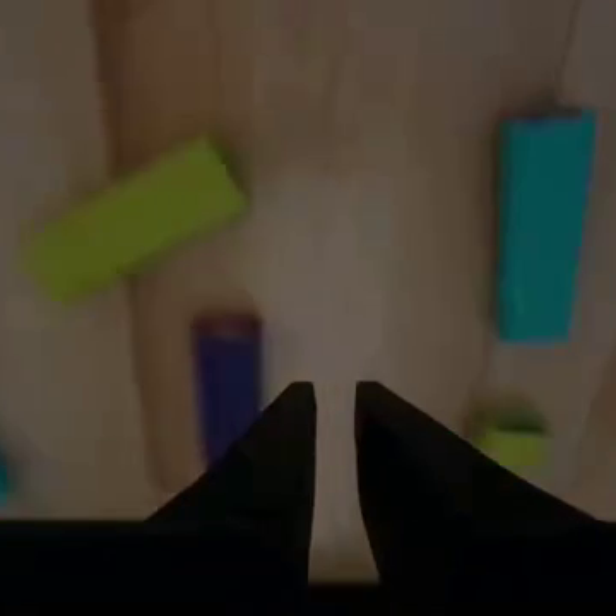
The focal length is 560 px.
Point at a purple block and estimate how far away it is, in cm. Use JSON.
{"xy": [226, 385], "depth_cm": 21.2}
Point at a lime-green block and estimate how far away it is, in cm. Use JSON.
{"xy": [136, 218], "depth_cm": 17.8}
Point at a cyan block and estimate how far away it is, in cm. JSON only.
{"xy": [539, 223], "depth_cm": 17.4}
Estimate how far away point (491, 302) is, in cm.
20.5
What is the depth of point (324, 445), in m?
0.240
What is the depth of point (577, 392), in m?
0.224
